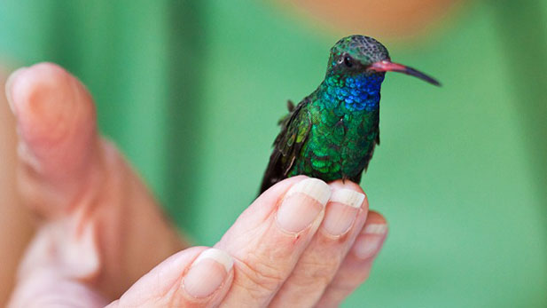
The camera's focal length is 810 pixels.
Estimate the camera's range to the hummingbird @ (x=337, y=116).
22.6 cm

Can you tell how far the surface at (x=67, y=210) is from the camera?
29.8 cm

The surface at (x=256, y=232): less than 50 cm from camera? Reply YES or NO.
YES

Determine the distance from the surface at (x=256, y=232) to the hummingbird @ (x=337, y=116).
3.9 cm

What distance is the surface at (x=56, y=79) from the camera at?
24.4 cm

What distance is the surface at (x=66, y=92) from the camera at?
24.8 cm

